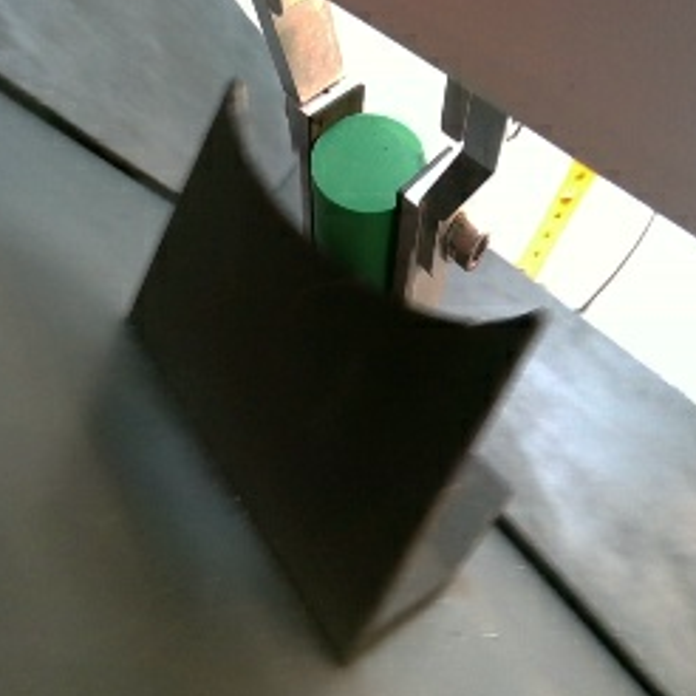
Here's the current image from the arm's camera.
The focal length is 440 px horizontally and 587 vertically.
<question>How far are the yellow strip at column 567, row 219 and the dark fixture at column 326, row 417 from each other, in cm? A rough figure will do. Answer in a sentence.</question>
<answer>It's about 47 centimeters.</answer>
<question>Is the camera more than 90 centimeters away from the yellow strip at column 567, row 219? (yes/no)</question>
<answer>No.</answer>
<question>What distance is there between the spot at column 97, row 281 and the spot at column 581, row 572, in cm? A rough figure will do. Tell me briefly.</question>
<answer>approx 30 centimeters</answer>
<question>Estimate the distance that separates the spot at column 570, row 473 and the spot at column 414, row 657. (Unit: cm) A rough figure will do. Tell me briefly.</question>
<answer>Straight line: 24 centimeters.</answer>
